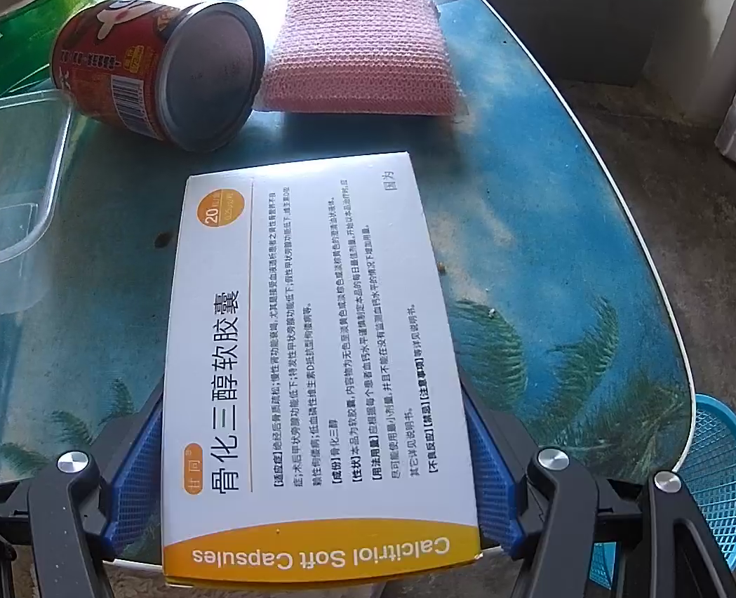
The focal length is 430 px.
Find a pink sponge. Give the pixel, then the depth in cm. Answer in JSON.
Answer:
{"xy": [356, 49], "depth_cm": 15.9}

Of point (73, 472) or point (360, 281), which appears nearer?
point (73, 472)

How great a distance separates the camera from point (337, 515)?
8.0cm

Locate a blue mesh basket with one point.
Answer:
(722, 471)

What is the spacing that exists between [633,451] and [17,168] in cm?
31.4

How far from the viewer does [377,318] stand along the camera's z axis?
104mm

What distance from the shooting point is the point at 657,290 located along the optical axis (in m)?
0.145

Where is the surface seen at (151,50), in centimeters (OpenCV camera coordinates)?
(-7.5, -8.8, 12.0)

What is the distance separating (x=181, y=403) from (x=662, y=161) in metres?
1.123

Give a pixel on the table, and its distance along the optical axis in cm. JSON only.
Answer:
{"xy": [524, 225], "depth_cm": 15.7}

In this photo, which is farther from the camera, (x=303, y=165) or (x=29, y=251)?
(x=29, y=251)

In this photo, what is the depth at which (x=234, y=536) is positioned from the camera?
7.6 cm

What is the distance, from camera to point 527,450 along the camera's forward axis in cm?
8.6

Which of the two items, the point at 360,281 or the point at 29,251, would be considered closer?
the point at 360,281

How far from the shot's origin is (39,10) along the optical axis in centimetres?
15.5

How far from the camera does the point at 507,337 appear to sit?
137 millimetres

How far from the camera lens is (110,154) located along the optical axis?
6.89 inches

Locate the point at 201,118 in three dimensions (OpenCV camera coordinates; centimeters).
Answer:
(-6.5, -7.2, 15.3)

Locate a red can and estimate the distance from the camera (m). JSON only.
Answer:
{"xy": [154, 71], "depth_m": 0.122}

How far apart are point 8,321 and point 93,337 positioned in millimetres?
50

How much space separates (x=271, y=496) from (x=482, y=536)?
0.152 feet
